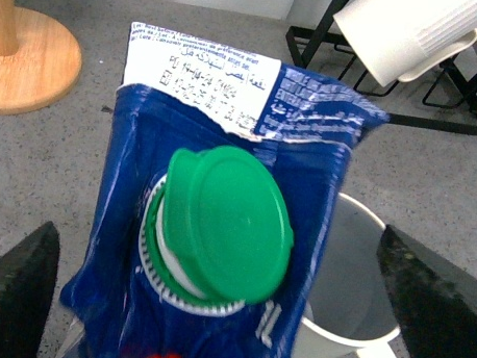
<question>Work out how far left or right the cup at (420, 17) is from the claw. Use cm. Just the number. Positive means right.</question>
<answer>+18.6</answer>
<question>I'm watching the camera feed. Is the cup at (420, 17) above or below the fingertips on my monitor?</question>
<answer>above</answer>
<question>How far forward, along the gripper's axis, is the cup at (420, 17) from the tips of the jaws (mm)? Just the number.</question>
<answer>268</answer>
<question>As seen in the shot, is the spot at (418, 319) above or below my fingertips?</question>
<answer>below</answer>
